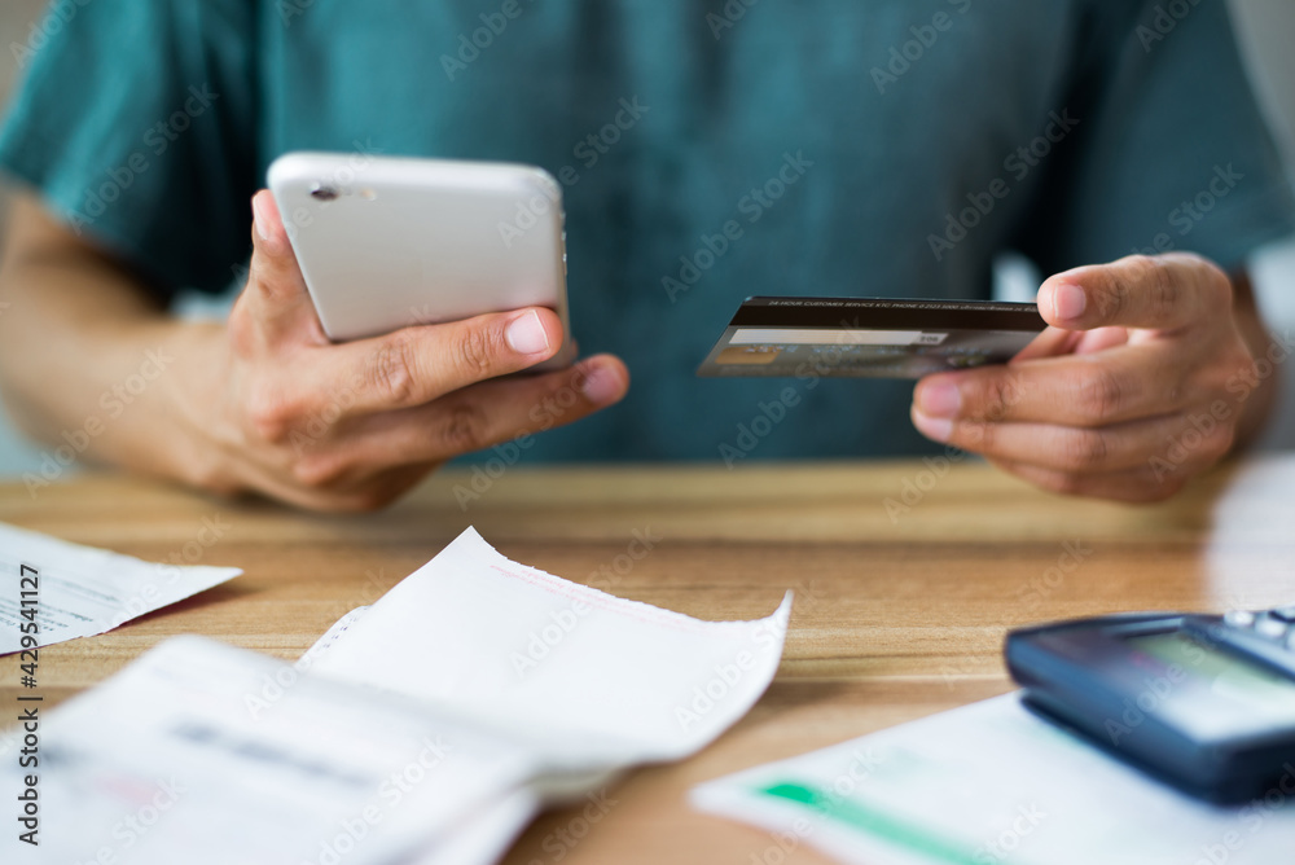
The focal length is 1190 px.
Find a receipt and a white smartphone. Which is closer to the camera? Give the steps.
Receipt: at (556, 661), depth ≈ 22.1 cm
White smartphone: at (422, 241), depth ≈ 27.5 cm
Depths: 22.1 < 27.5
Answer: receipt
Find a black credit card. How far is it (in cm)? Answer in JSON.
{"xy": [870, 337], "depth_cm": 28.9}
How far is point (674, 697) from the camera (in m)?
0.21
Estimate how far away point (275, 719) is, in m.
0.20
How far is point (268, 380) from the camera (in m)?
0.32
